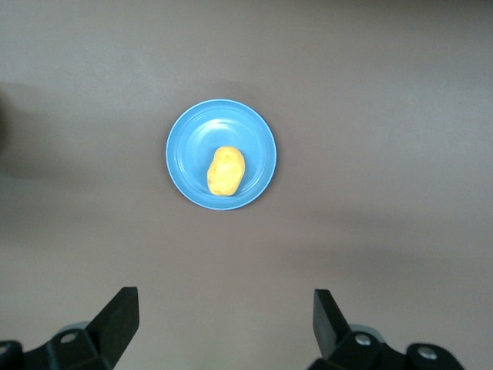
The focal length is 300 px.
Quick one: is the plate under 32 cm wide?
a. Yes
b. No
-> a
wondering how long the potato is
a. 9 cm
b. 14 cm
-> a
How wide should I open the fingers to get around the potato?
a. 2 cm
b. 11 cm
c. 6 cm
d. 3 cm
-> c
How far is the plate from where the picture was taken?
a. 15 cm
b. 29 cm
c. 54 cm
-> c
